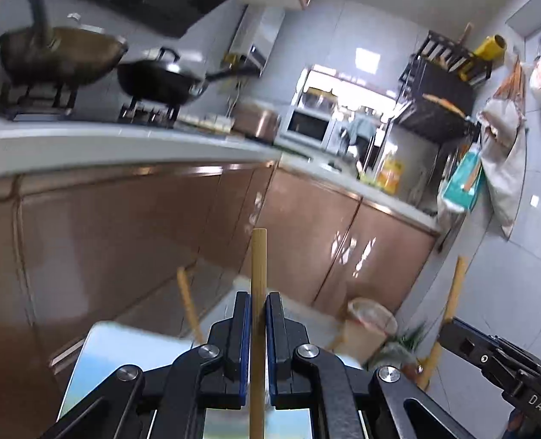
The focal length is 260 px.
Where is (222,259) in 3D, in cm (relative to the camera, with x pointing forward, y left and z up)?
(105.3, 19.3, -16.2)

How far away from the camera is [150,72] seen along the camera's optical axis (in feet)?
1.936

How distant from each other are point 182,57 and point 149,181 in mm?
950

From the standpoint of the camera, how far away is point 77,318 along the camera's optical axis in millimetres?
344

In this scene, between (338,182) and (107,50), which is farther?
(338,182)

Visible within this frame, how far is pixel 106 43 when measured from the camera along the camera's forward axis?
33.4 cm

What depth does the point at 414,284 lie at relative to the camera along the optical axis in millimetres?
1164

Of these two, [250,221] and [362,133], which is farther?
[362,133]

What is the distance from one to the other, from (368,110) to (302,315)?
4.637 ft

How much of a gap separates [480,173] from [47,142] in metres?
1.278

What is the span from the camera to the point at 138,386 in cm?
5.6

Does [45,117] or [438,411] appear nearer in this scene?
[438,411]

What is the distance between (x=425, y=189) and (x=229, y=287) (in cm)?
133.1

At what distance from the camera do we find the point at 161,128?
488mm

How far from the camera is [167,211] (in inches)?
20.78

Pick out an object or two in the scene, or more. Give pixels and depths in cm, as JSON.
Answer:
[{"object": "wooden chopstick", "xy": [259, 259], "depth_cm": 12.3}, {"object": "landscape-print table", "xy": [111, 349], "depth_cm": 34.7}]

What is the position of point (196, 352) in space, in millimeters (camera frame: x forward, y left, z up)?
(74, 23, -42)

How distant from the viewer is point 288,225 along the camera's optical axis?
130.5cm
